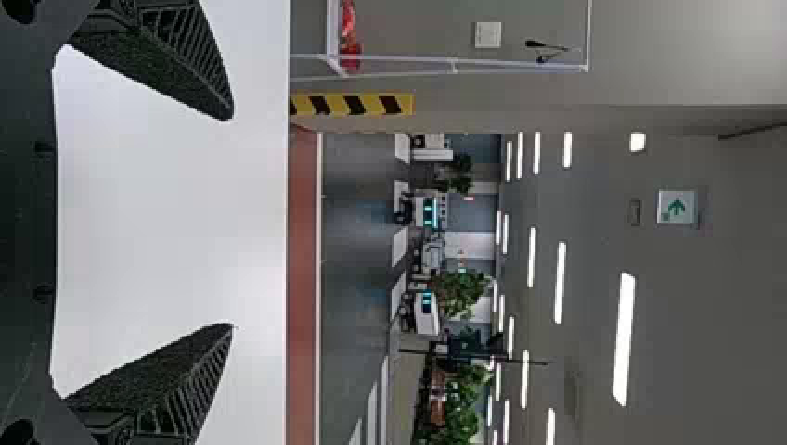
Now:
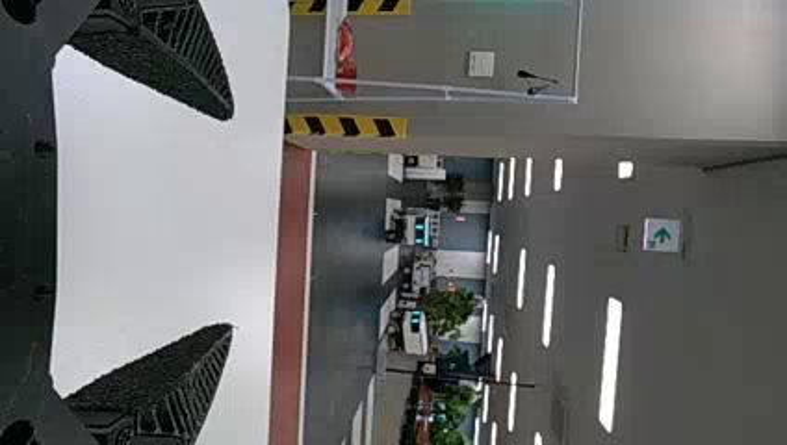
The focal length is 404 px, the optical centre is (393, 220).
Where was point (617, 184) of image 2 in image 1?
[629, 157]
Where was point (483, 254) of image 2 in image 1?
[492, 235]
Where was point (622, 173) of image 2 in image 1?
[634, 145]
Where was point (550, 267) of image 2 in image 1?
[561, 246]
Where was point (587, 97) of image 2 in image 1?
[598, 65]
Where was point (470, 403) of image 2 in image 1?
[483, 381]
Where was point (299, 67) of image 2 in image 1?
[302, 45]
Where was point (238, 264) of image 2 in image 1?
[247, 230]
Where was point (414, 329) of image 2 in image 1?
[426, 310]
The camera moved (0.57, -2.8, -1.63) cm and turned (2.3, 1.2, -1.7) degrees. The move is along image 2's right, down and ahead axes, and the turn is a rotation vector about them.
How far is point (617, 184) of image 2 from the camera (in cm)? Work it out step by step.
Same point in image 1: (629, 157)
Lens distortion: small
Corrected for the turn = (629, 157) rotated by (-2.3, -1.2, 1.7) degrees = (618, 181)
Parallax in y = 181 - 184 = -3 px, too small to triangulate
Estimated depth ≈ 398.4 cm
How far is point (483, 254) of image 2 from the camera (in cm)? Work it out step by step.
Same point in image 1: (492, 235)
Lens distortion: small
Corrected for the turn = (492, 235) rotated by (-2.3, -1.2, 1.7) degrees = (483, 254)
Parallax in x = 483 - 483 = 0 px, too small to triangulate
Estimated depth ≈ 1076.7 cm
